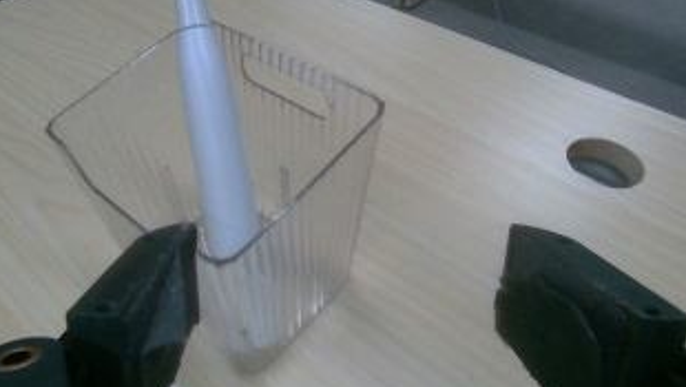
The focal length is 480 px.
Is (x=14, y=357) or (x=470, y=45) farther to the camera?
(x=470, y=45)

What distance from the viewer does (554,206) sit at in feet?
1.03

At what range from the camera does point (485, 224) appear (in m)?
0.30

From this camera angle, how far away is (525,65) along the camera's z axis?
16.47 inches

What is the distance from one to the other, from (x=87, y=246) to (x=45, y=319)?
4.9cm

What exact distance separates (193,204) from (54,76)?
212 millimetres

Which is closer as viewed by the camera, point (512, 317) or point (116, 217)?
point (512, 317)

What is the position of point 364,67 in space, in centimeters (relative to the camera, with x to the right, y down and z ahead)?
(1.6, -10.4, 40.6)

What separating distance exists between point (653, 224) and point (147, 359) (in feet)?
1.07

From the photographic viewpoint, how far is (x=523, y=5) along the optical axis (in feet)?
5.41

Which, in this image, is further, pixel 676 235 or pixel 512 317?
pixel 676 235

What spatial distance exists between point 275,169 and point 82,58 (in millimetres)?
258

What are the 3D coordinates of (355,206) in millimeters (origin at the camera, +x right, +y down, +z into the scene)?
(5, 6, 207)

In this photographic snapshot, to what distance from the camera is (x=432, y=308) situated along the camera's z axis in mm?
258

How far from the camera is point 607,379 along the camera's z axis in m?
0.07

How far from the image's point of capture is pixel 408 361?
0.779 ft

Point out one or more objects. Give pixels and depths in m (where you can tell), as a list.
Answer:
- container (302,193)
- toothbrush handle (213,144): 0.205 m

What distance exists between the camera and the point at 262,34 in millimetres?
433
